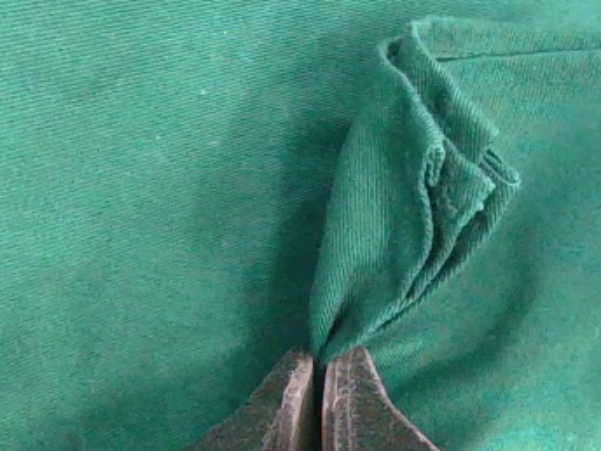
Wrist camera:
What's the distance to the surface at (182, 93) from the camera position?
Approx. 5.7 inches

Which of the surface at (273, 306) and the drape located at (428, 207) is the camera farther from?
The surface at (273, 306)

How far is the surface at (273, 306) from the drape located at (428, 207)?
Approx. 1.8 inches

Quick one: the surface at (280, 228) or the surface at (6, 387), which is farther out from the camera?
The surface at (280, 228)

From where this photo was taken, how far away is the surface at (159, 124)?
Approx. 5.6 inches

Estimate the distance that separates the surface at (215, 28) and the surface at (119, 18).
Approx. 0.8 inches

Using depth, how far is the surface at (159, 124) from the surface at (280, 228)?
Approx. 1.4 inches

